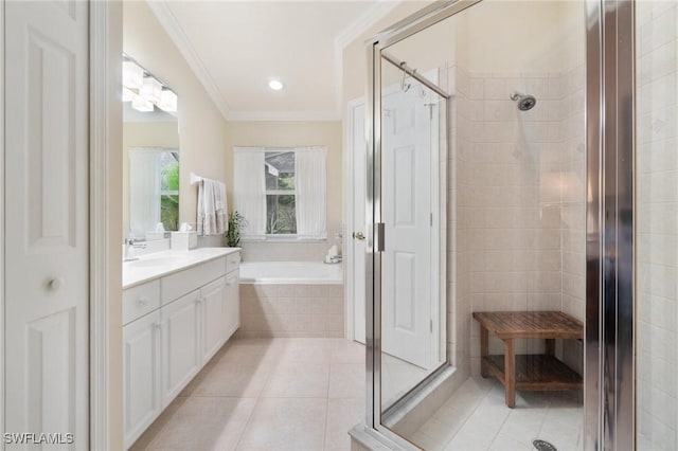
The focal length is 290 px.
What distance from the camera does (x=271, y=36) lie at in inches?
93.7

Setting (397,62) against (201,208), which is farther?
(201,208)

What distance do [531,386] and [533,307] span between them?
381 millimetres

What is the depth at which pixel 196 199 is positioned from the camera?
2914 millimetres

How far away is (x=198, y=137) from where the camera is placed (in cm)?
292

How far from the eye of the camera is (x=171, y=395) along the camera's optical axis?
1.47 metres

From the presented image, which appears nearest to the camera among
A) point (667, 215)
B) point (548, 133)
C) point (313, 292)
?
point (667, 215)

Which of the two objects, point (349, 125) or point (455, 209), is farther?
point (349, 125)

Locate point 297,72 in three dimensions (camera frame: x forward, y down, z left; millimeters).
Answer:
(2922, -1549, 423)

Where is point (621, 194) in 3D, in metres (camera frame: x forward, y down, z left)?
(0.80, -0.09, -0.78)

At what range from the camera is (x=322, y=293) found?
2607 mm

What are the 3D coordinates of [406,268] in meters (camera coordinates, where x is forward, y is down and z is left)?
(1.66, 0.25, -0.39)

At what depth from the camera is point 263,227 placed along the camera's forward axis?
12.8 feet

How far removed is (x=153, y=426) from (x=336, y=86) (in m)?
3.21

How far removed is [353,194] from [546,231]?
143 cm

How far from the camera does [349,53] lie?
8.13 ft

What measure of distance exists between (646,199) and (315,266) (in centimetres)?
297

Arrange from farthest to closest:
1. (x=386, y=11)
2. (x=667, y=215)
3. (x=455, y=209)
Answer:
(x=386, y=11) → (x=455, y=209) → (x=667, y=215)

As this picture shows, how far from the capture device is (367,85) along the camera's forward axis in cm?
139

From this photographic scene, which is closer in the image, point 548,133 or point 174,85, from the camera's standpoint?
point 548,133

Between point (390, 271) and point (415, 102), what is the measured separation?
38.5 inches

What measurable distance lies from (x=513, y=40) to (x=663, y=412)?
69.8 inches

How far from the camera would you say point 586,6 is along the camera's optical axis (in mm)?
856
